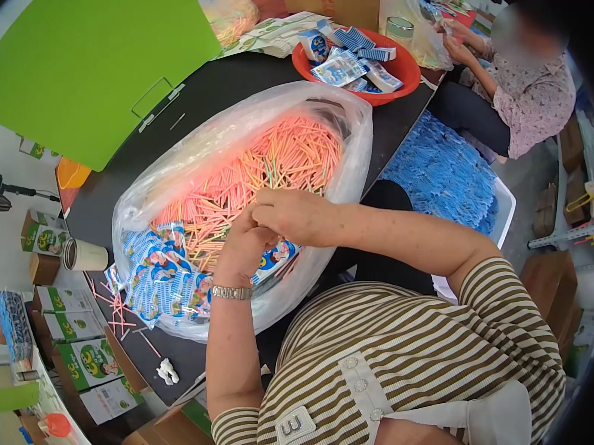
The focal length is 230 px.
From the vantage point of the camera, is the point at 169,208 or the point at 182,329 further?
the point at 169,208

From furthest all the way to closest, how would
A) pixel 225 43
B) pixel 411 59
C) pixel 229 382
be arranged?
pixel 225 43 → pixel 411 59 → pixel 229 382

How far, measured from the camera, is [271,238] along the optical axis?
1.093ft

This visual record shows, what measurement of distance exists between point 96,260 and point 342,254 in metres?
0.724

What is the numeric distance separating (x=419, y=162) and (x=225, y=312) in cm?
63.7

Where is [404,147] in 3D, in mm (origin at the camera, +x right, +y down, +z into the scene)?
(330, -224, 605)

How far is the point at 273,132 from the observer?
17.76 inches

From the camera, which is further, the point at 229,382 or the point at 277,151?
the point at 277,151

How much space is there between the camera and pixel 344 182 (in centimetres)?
32.3

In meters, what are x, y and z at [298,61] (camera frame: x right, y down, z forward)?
(0.015, -0.359, 0.418)

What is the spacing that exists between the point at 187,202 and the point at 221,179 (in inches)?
3.64

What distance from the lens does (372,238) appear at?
26.4cm

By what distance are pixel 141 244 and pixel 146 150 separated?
30.2 centimetres

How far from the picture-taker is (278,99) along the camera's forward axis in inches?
13.32

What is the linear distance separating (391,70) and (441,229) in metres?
0.425

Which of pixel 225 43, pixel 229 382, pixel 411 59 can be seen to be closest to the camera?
pixel 229 382

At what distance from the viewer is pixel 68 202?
0.552 meters

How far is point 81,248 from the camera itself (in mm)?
368

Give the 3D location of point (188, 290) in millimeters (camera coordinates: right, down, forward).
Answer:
(-198, 126, 374)

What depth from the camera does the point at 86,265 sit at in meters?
0.385

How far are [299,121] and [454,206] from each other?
504 millimetres

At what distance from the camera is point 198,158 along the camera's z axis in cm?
36.2
